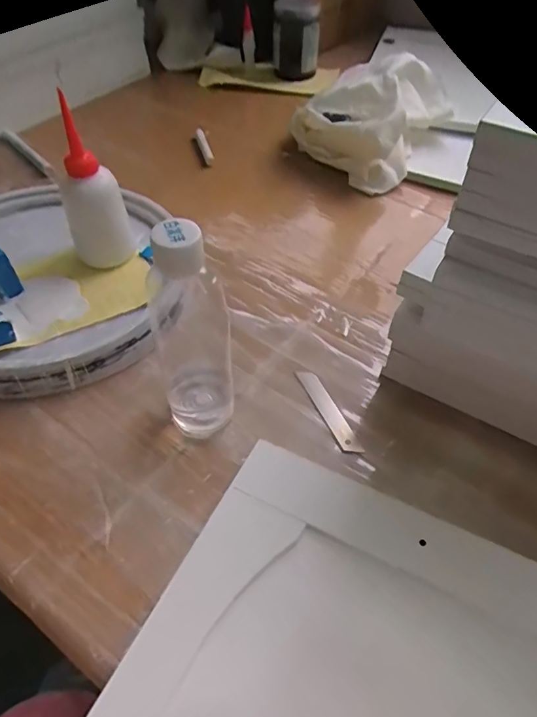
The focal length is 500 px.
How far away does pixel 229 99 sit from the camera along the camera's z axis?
3.029 ft

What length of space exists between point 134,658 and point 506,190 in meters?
0.36

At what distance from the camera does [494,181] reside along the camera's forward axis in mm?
285

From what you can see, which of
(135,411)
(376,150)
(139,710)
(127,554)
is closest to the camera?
(139,710)

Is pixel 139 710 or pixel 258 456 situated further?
pixel 258 456

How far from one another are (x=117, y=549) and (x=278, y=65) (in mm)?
863

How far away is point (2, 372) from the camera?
44.5 cm

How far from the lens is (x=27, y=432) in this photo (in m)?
0.43

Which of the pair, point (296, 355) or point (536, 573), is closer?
point (536, 573)

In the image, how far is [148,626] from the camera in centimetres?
32.4

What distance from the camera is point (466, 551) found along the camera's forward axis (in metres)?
0.36

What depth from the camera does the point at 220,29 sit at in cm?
101.8

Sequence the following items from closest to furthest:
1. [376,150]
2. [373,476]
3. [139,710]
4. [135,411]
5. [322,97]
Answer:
[139,710] < [373,476] < [135,411] < [376,150] < [322,97]

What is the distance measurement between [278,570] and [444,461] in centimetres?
16.9

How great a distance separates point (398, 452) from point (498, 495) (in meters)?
0.09

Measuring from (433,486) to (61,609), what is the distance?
0.30m

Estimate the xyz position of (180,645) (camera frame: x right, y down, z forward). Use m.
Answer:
(-0.057, 0.186, 0.320)

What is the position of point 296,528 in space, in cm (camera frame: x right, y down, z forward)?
(2.1, 12.8, 37.2)

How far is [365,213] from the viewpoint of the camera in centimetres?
69.5

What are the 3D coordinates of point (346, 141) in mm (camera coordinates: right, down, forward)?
(105, -289, 687)

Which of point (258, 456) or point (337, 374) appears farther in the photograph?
point (337, 374)

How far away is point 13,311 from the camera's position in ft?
1.65

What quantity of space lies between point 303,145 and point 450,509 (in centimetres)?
54.4
